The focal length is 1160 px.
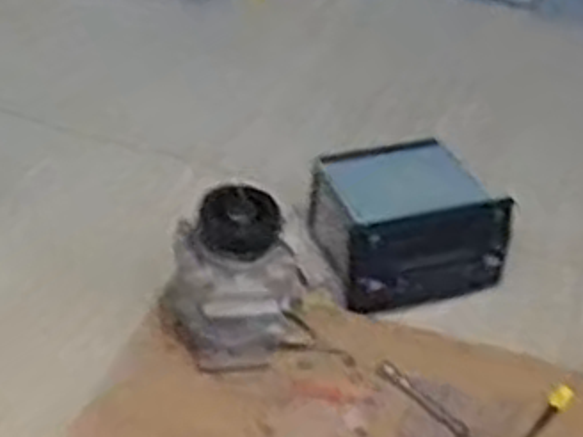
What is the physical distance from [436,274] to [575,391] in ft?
0.767

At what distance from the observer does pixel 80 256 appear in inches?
57.10

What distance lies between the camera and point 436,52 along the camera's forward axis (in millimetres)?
2049

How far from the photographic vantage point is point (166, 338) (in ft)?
4.341

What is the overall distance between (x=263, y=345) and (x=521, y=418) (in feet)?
0.973

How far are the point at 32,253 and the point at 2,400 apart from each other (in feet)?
0.802

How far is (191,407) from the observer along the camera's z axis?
124.8 centimetres

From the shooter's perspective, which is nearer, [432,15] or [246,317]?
[246,317]

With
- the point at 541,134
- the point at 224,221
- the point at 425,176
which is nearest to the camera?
the point at 224,221

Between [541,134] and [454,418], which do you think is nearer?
[454,418]

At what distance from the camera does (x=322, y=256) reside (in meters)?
1.486

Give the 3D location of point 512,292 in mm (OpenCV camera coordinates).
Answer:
(287, 96, 1498)

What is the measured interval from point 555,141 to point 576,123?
0.046 m

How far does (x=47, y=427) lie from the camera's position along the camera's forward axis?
4.057ft

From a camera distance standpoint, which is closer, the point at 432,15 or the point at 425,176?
the point at 425,176

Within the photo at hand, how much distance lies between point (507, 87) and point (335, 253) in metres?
0.590

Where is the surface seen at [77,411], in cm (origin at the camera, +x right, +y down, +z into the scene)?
(-22.7, 20.5, 124.4)

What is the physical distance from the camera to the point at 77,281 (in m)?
1.423

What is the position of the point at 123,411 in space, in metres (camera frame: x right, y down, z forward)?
(-0.178, 0.205, 1.244)

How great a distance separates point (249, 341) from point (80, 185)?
37.6 centimetres

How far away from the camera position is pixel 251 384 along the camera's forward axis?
127.5 centimetres

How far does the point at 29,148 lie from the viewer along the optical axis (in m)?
1.629

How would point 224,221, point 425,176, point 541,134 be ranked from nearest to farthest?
1. point 224,221
2. point 425,176
3. point 541,134
